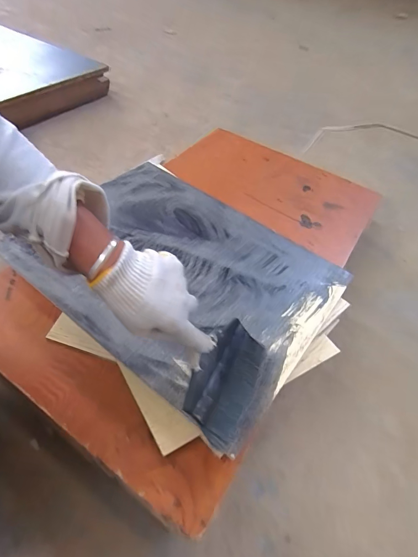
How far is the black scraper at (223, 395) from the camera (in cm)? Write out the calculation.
Opposite edges: (241, 324), (207, 442)
Real size ≈ 17.6 cm
Size in pixels = sqrt((241 - 207)^2 + (442 - 324)^2) = 123 px
Focal length ≈ 330 px
Distance from the camera = focal length * real size / size in pixels = 330 * 17.6 / 123 = 47.2 cm
